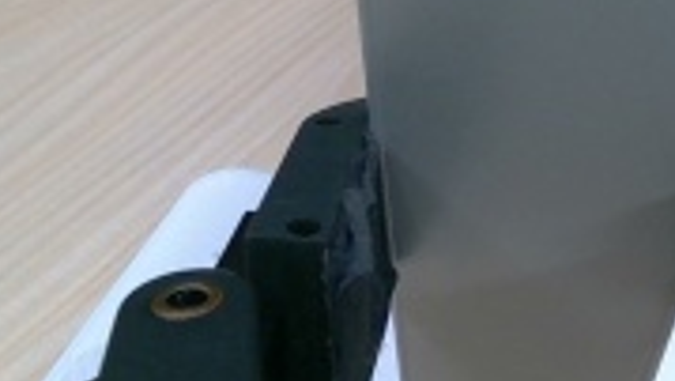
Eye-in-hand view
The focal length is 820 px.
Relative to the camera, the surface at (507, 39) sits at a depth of seventy-seven millimetres.
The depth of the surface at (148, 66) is three hundred fifty-seven millimetres.
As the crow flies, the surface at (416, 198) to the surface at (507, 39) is twenty-seven millimetres.
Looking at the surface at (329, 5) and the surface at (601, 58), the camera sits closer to the surface at (601, 58).
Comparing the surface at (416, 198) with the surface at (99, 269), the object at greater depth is the surface at (99, 269).
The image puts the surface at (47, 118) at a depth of three hundred thirty-seven millimetres.
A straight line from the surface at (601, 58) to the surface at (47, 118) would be two hundred ninety-five millimetres long.
